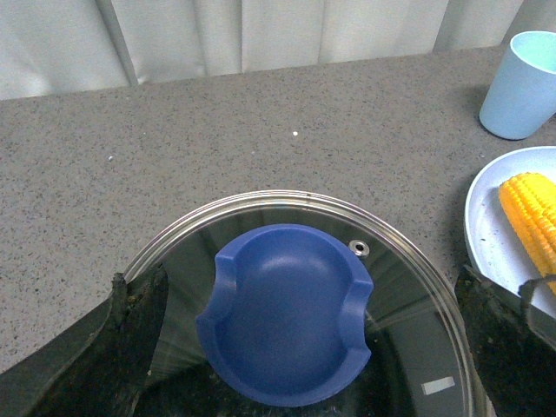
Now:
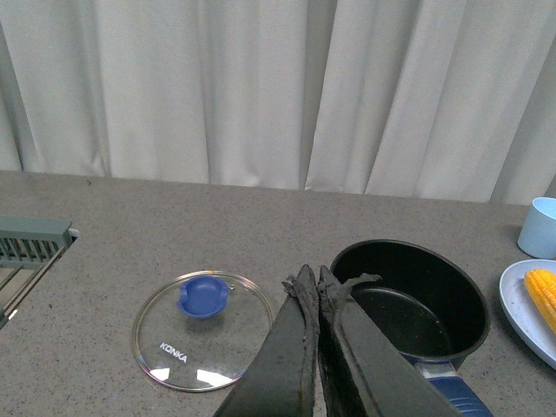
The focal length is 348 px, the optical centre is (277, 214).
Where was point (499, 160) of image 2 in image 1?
out of view
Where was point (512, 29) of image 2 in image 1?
out of view
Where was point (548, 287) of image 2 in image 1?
[547, 212]
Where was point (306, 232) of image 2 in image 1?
[133, 171]
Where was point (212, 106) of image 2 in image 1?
out of view
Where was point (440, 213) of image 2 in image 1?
[363, 85]
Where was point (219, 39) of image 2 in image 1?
out of view
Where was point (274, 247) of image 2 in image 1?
[69, 218]
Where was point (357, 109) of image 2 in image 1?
out of view
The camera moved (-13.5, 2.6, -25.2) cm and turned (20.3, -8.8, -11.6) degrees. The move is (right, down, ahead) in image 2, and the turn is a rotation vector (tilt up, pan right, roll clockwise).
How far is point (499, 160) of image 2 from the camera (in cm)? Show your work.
Match in image 1: out of view, so can't triangulate
Depth: about 67.2 cm
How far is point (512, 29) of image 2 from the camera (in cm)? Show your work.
Match in image 1: out of view, so can't triangulate
Depth: about 54.6 cm
